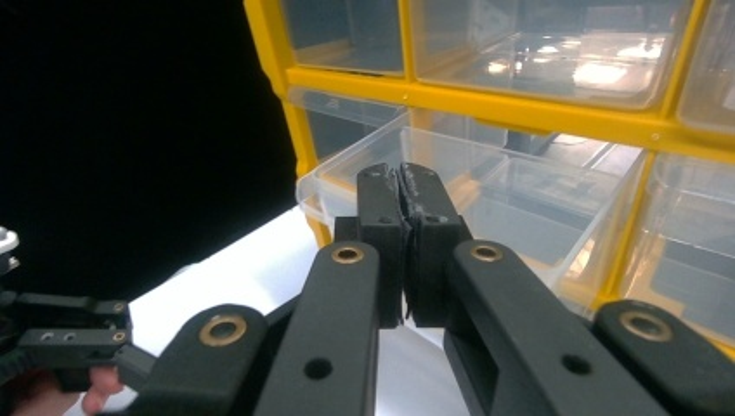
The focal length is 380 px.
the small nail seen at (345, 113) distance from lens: No small nail in this image.
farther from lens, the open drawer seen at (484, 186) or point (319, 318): The open drawer seen at (484, 186).
